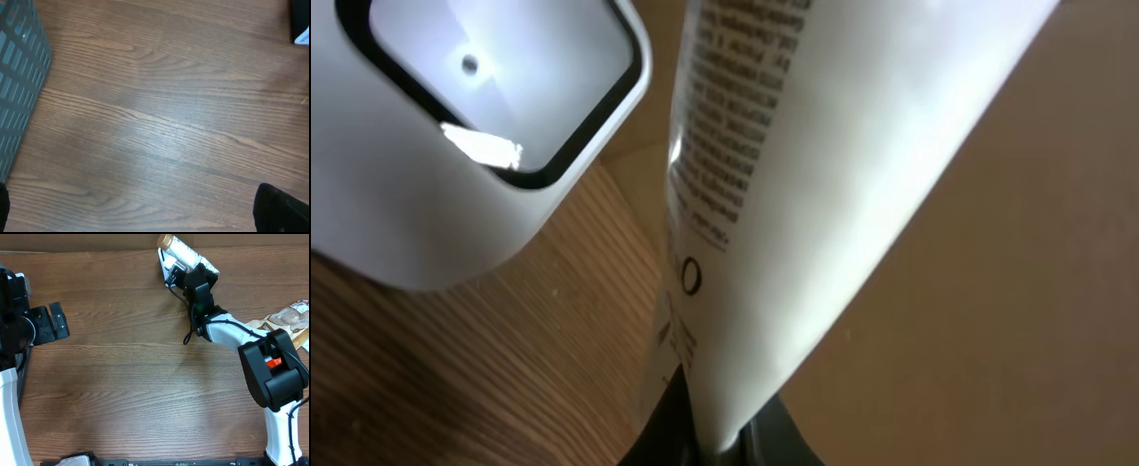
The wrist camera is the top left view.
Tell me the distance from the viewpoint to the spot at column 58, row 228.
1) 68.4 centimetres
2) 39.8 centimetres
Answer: 2
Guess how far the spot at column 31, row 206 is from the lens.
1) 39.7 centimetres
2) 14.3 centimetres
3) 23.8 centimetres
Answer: 1
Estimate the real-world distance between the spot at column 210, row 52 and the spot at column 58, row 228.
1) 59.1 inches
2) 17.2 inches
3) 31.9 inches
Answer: 2
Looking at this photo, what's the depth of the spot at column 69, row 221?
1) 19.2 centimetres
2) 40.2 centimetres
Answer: 2
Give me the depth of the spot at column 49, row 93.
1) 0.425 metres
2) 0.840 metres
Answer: 1
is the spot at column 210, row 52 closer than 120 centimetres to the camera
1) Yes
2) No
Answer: 1
